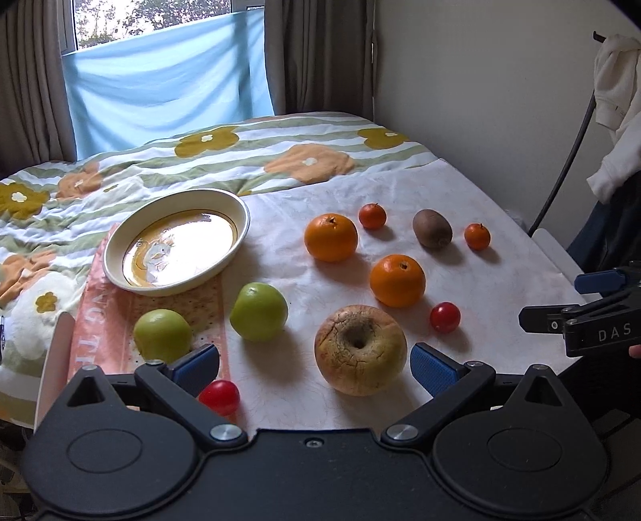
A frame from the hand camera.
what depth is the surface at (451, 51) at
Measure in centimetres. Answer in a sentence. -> I'd estimate 80.6 centimetres.
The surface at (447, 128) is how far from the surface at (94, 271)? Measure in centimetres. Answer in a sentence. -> The distance is about 124.9 centimetres.
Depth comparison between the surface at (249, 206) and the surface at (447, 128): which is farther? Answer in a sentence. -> The surface at (447, 128) is deeper.
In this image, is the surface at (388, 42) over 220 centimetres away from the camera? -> No.
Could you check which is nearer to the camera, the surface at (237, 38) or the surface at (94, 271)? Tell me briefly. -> The surface at (94, 271).
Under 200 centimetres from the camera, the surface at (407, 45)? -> Yes.
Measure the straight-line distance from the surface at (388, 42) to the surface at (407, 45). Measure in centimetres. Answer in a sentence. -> The distance is about 15.1 centimetres.
